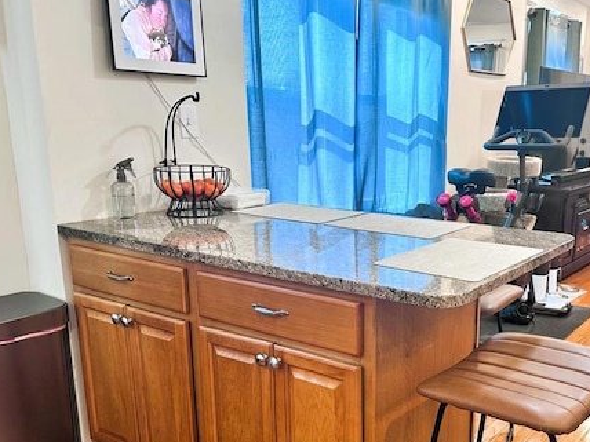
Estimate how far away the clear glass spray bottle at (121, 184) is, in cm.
210.5
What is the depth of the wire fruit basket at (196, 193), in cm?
220.5
